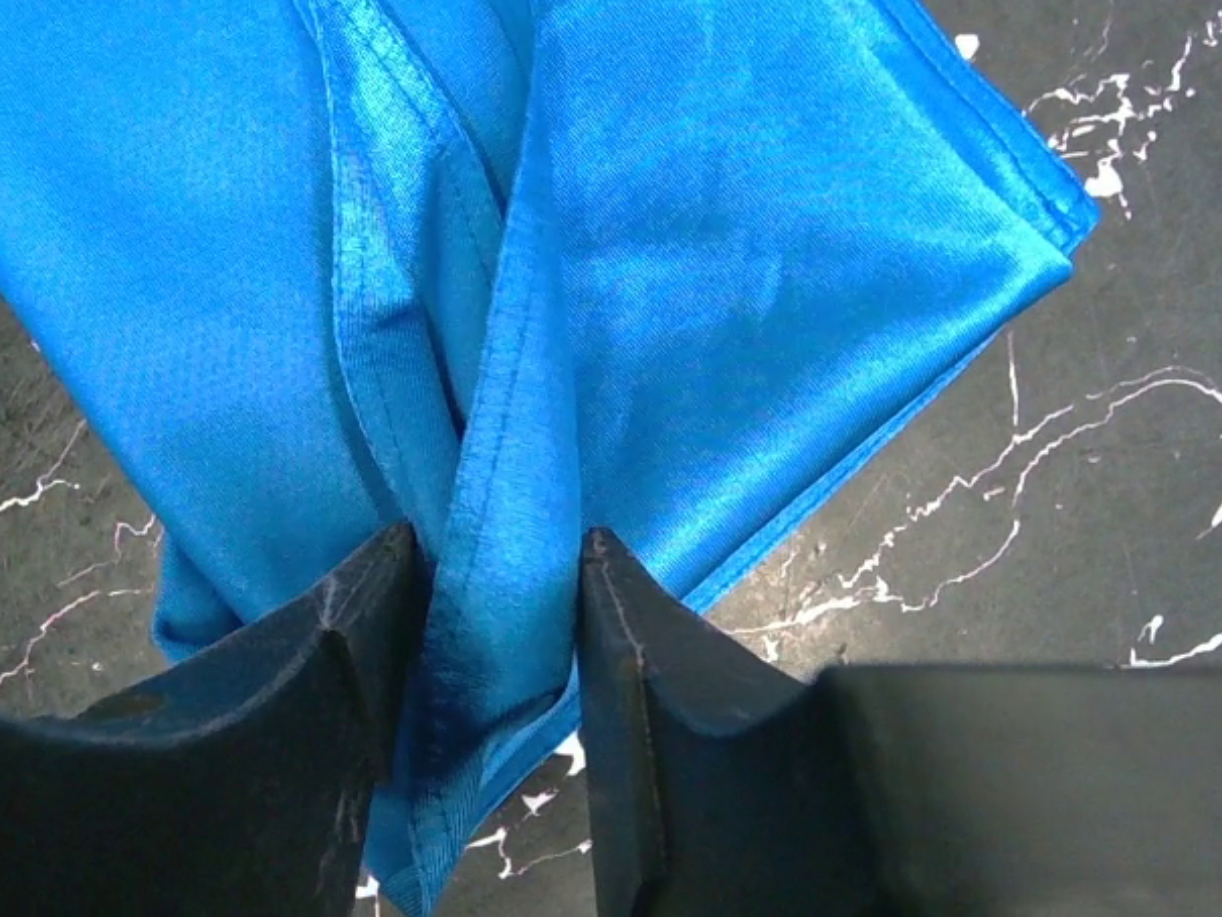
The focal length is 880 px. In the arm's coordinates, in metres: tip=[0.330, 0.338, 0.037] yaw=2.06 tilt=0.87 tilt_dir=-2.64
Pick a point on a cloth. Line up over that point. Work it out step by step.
Cloth: at (505, 245)
Going straight down, the gripper lands at: (488, 544)
Error right in the picture: about 0.004 m
Error up in the picture: about 0.051 m
Picture right, in the arm's axes = (cos(yaw), sin(yaw)) = (cos(2.06), sin(2.06)) = (-0.470, 0.883)
Picture up, in the arm's axes = (-sin(yaw), cos(yaw)) = (-0.883, -0.470)
Move = error right * picture right + error up * picture up = 0.004 * (-0.470, 0.883) + 0.051 * (-0.883, -0.470) = (-0.047, -0.020) m
Goal = tip + move = (0.330, 0.338) + (-0.047, -0.020) = (0.283, 0.318) m
Distance to move = sqrt((-0.047)^2 + (-0.020)^2) = 0.051 m
Lined up already (within 0.02 m)? 0.051 >= 0.02, so no
